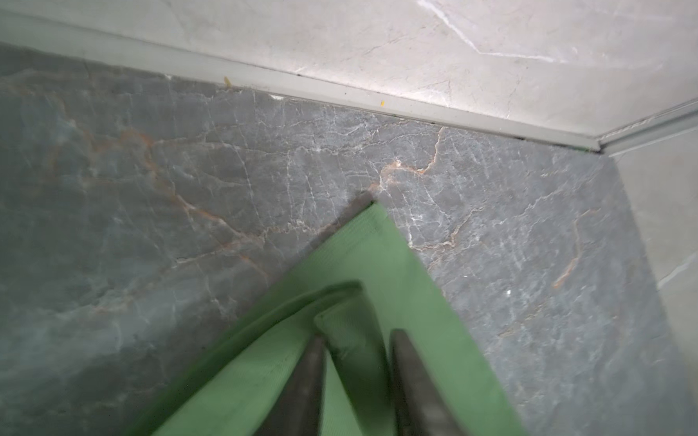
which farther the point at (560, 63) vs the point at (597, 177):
point at (597, 177)
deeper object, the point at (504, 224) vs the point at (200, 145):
point at (504, 224)
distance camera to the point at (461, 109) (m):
0.292
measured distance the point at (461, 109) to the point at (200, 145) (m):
0.267
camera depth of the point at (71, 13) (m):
0.144
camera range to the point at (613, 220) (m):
0.384
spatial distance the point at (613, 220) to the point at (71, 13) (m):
0.614
